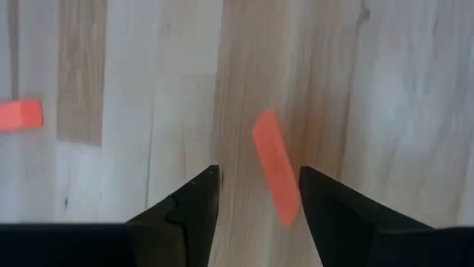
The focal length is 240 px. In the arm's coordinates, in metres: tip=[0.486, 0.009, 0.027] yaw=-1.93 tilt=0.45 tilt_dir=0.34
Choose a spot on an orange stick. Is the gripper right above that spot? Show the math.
Orange stick: at (274, 167)
Spot straight below the gripper: (271, 165)
Error right in the image ~ 0.002 m
Error up in the image ~ -0.002 m
Image right, in the arm's axes = (cos(yaw), sin(yaw)) = (cos(-1.93), sin(-1.93)) = (-0.352, -0.936)
Image up, in the arm's axes = (-sin(yaw), cos(yaw)) = (0.936, -0.352)
Move = error right * image right + error up * image up = 0.002 * (-0.352, -0.936) + (-0.002) * (0.936, -0.352) = (-0.003, -0.001) m
Goal = tip + move = (0.486, 0.009) + (-0.003, -0.001) = (0.483, 0.008) m
Distance to move = sqrt((-0.003)**2 + (-0.001)**2) = 0.003 m
Lined up (within 0.02 m)? 0.003 < 0.02, so yes
